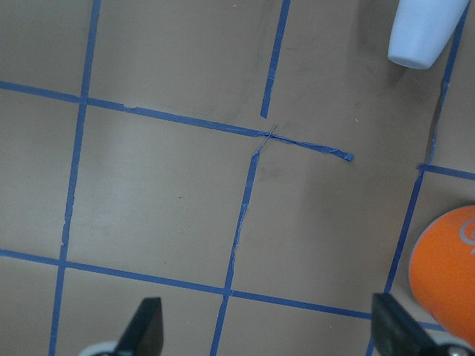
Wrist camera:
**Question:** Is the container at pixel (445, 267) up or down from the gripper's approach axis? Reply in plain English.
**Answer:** For pointing at the container at pixel (445, 267), the required vertical shift in the tool frame is down.

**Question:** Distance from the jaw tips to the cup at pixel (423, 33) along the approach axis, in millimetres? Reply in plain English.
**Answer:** The axial distance from the jaws to the cup at pixel (423, 33) is 276 mm.

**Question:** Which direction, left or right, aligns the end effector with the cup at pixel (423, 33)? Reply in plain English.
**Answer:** Horizontally, the cup at pixel (423, 33) is offset from the gripper to the right.

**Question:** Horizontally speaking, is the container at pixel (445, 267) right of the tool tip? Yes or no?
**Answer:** Yes.

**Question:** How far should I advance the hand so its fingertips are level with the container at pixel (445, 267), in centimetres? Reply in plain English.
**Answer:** The forward distance from the fingertips along the approach axis to the container at pixel (445, 267) is 26 cm.

